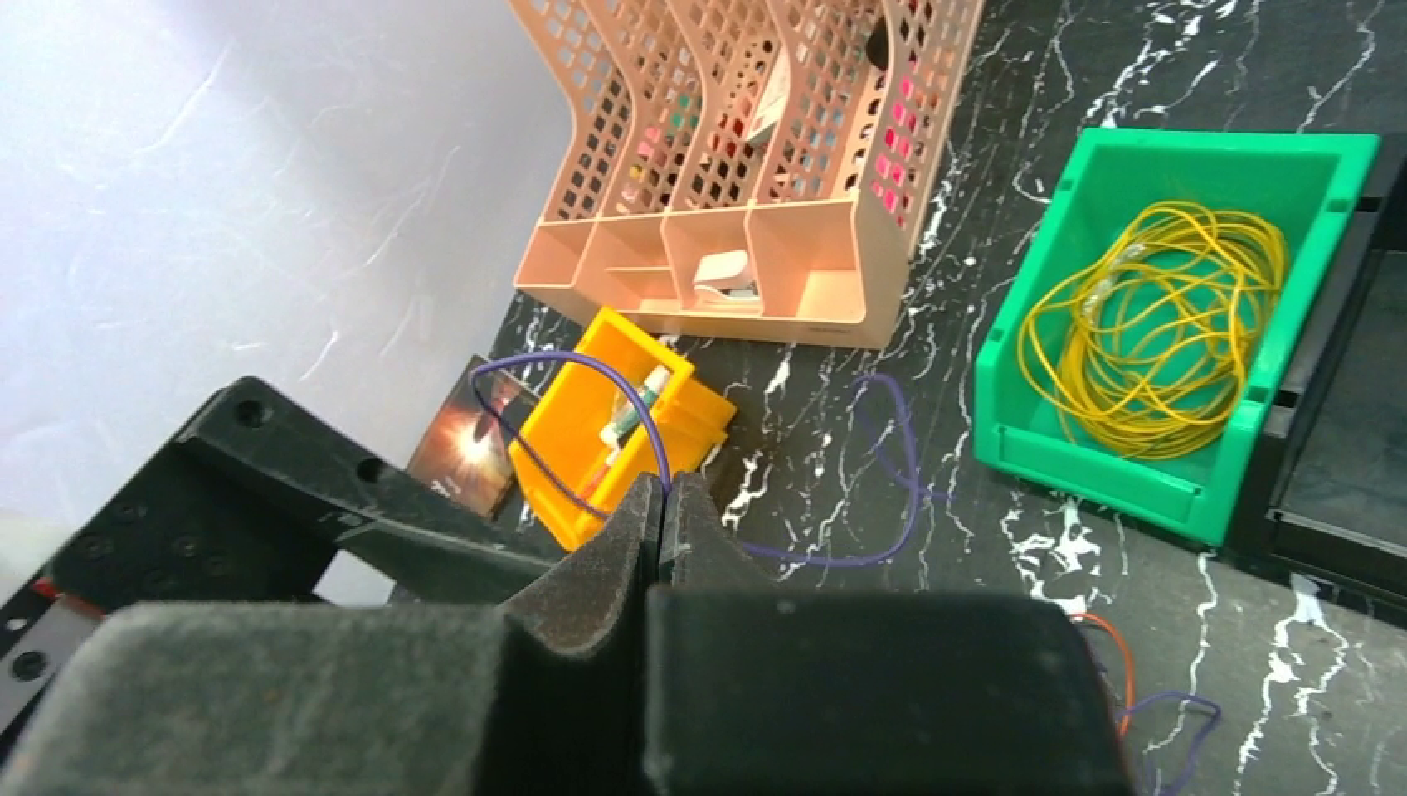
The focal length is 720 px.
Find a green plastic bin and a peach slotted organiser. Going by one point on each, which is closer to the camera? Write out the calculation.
Green plastic bin: at (1281, 174), depth ≈ 32.8 cm
Peach slotted organiser: at (730, 224), depth ≈ 51.5 cm
Depths: 32.8 < 51.5
Answer: green plastic bin
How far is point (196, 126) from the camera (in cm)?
59.6
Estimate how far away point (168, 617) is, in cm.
3.3
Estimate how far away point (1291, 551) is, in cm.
30.1
